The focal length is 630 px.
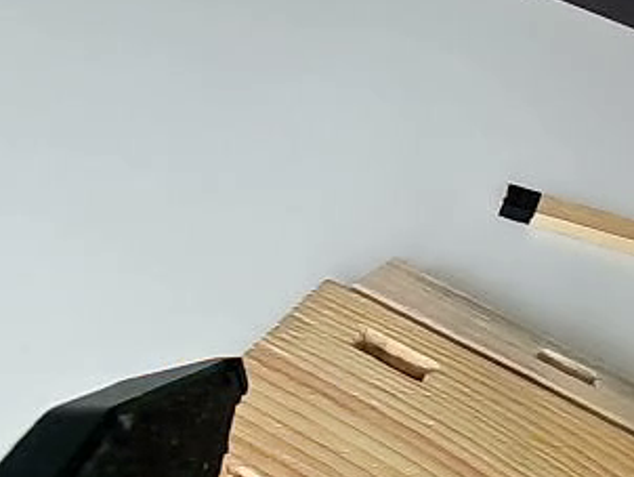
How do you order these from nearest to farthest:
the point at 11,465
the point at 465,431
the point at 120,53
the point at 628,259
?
the point at 11,465, the point at 465,431, the point at 628,259, the point at 120,53

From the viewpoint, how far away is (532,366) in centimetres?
27.5

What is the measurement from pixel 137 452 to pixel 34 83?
0.432 m

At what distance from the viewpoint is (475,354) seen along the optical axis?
0.280 meters

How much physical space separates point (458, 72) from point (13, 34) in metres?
0.314

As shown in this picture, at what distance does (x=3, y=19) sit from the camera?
51.2cm

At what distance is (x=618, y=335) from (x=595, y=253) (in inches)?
2.69

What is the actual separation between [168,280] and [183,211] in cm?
5.4

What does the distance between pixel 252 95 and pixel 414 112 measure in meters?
0.114

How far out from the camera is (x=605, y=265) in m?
0.371

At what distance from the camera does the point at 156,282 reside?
13.21 inches

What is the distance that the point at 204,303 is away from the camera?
327 mm

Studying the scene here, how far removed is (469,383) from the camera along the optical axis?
0.266 metres

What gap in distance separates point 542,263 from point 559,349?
9.4 cm

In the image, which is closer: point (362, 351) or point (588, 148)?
point (362, 351)

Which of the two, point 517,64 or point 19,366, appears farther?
point 517,64

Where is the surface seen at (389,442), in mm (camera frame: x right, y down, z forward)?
(27, 80, 241)

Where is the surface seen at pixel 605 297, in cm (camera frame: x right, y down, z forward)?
(16.8, 3.3, 34.9)

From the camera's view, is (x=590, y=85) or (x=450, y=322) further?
(x=590, y=85)

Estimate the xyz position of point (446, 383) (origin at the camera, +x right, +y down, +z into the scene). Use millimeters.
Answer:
(55, 62, 265)

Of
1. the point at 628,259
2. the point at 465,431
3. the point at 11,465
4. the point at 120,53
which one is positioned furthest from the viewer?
the point at 120,53

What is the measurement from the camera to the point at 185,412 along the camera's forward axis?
0.082 metres

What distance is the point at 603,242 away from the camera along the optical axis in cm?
37.8
